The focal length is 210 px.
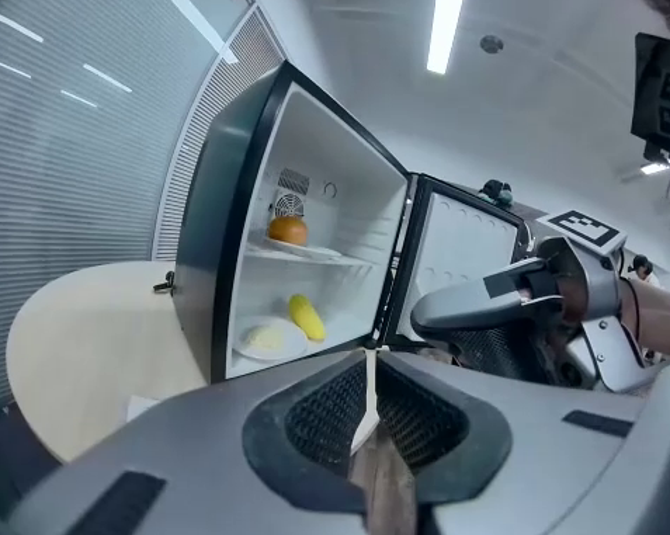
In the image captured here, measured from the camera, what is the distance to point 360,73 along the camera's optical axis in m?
2.426

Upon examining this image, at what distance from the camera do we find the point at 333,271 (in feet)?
2.037

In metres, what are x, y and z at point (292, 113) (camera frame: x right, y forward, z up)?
(-0.071, 0.271, 0.229)

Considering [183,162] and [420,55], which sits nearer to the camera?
[183,162]

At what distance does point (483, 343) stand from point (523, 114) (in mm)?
3675

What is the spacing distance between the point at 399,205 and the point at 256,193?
0.362m

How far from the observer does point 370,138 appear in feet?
1.124

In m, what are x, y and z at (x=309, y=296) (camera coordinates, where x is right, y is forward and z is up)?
(-0.075, 0.628, -0.087)

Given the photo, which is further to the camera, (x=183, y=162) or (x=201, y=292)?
(x=183, y=162)

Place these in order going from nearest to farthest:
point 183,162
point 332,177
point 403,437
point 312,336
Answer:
point 403,437 < point 312,336 < point 332,177 < point 183,162

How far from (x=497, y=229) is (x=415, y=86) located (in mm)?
3096

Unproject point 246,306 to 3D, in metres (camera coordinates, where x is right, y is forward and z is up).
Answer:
(-0.207, 0.490, -0.093)

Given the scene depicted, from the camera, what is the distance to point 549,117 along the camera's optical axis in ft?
5.307

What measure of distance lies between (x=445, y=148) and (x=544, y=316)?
3.055 meters

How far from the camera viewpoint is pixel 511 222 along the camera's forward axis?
0.497 m

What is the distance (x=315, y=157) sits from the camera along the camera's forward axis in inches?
17.84

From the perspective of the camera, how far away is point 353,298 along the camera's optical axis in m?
0.573

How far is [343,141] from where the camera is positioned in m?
0.341

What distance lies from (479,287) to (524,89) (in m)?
3.704

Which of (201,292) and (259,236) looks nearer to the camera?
(201,292)

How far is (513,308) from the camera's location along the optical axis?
0.334ft

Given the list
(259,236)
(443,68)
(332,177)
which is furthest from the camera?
(443,68)

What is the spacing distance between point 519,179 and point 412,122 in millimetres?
1702
